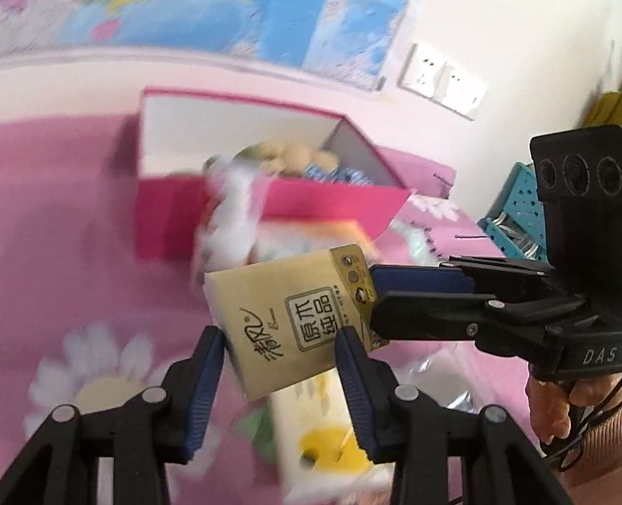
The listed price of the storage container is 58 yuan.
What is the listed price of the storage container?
58 yuan
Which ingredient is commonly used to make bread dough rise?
Yeast
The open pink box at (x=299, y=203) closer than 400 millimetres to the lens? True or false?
true
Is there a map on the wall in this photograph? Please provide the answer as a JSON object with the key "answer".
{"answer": "yes"}
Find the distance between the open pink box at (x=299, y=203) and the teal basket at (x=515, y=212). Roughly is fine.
about 857 millimetres
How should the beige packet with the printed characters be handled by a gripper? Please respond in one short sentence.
Grip it gently by its sides so that the soft packet is not crushed.
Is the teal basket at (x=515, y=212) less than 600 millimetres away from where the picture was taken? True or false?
false
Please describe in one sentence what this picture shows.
Black gripper jaws are in the foreground, with a beige packet held above a pink floral surface on which an open pink box with a white interior stands.
